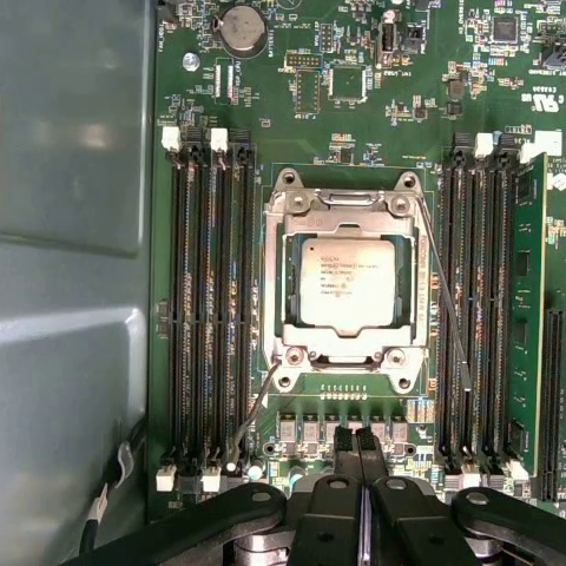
Is the width of the cpu at (347, 281) above 2.7 centimeters?
Answer: yes
